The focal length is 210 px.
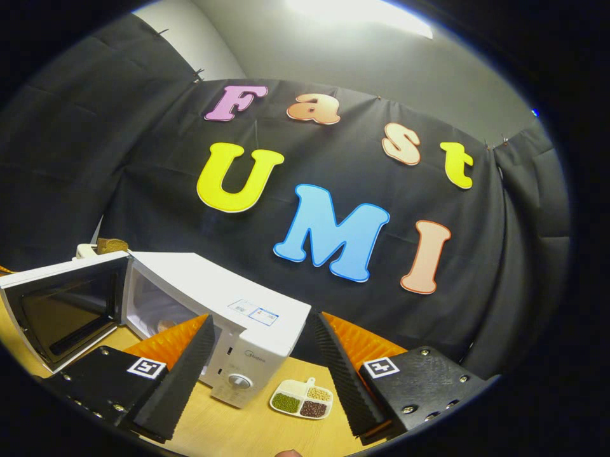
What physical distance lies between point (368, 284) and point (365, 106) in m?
0.898

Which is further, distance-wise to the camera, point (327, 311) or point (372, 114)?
point (372, 114)

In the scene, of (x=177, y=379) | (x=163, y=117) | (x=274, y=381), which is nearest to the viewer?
(x=177, y=379)

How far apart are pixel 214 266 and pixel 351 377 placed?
54.7cm

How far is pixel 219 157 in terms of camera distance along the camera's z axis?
758 millimetres

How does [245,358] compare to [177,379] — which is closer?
[177,379]

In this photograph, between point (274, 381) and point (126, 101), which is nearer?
point (274, 381)

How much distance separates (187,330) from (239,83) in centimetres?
134.3

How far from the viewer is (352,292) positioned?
65.0 cm

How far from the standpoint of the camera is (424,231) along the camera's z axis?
66.2 cm

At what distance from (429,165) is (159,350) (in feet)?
3.160

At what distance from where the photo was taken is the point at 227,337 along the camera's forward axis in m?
0.251

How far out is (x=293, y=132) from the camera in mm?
783

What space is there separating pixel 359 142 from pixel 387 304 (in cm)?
69.9

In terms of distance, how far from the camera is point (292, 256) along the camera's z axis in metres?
0.684

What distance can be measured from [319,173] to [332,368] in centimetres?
71.7

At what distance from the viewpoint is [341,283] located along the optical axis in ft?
2.161

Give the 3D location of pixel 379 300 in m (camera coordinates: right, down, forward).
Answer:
(0.265, 0.273, 0.635)

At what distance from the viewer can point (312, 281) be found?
2.193ft

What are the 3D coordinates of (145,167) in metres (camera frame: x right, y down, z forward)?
(-0.753, -0.352, 0.731)

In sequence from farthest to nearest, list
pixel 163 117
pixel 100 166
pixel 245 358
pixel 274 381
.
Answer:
pixel 163 117 → pixel 100 166 → pixel 274 381 → pixel 245 358

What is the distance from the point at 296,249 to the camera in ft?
2.251

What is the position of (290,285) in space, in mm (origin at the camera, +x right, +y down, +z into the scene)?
(-46, 220, 672)
